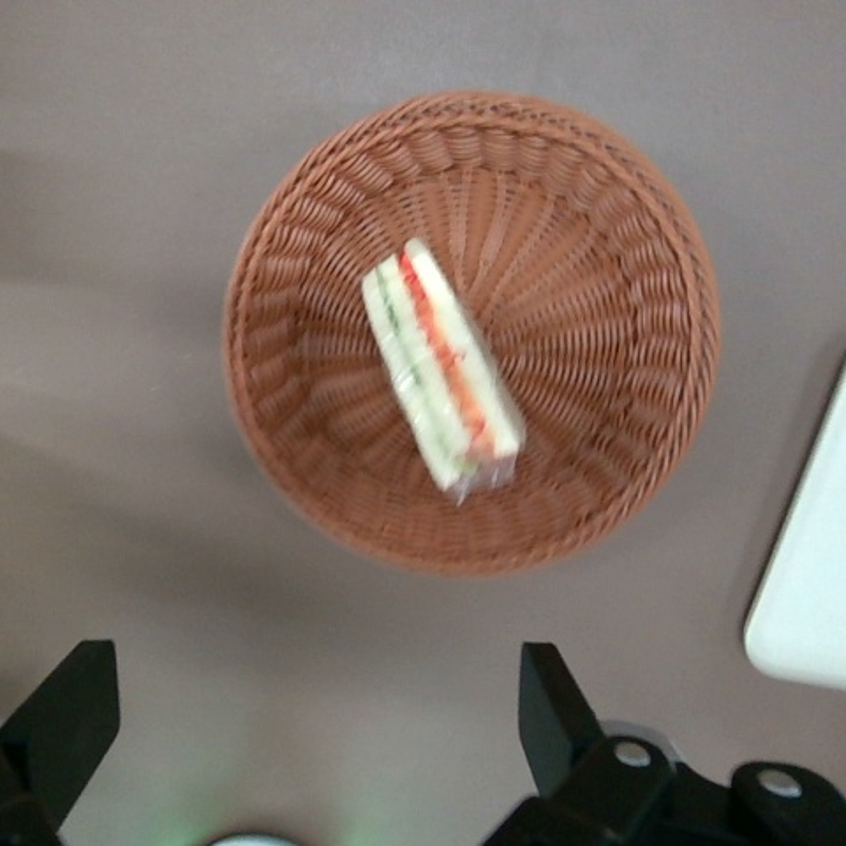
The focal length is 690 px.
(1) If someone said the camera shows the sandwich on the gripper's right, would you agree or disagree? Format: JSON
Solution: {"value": "agree"}
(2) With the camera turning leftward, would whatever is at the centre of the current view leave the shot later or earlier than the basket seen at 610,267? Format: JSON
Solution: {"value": "later"}
